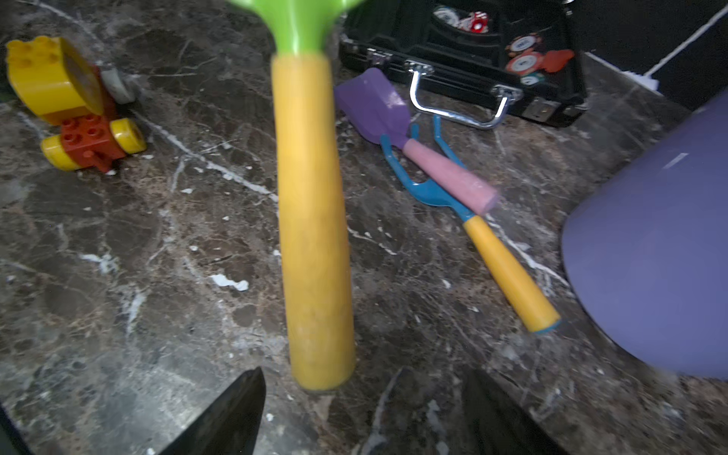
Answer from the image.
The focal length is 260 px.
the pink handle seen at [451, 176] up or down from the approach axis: up
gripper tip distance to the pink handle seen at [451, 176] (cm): 19.0
